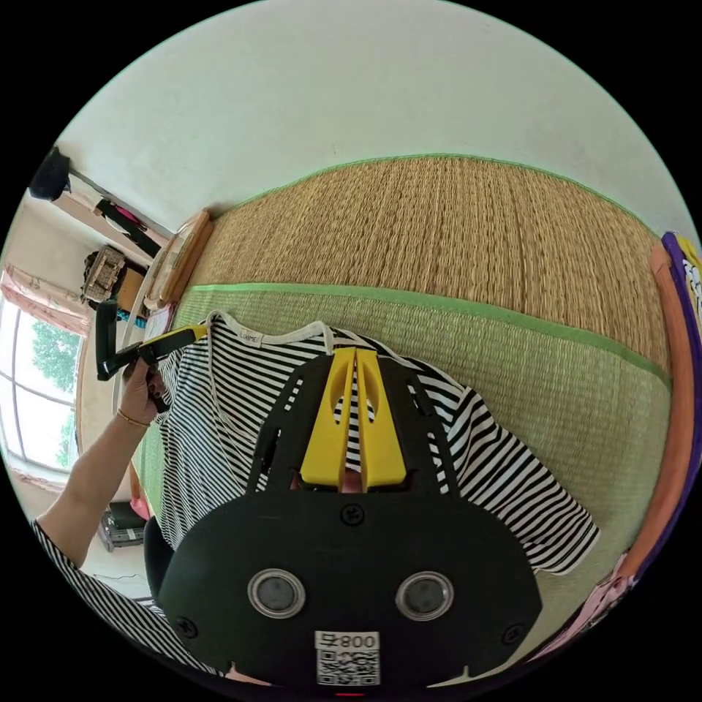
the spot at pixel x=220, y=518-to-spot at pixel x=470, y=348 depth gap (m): 0.145
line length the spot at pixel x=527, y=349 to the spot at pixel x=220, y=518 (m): 0.246
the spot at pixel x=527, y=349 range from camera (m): 0.159
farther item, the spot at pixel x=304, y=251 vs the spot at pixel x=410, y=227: spot at pixel x=304, y=251
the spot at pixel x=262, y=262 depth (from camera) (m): 0.352
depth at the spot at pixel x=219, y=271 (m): 0.430
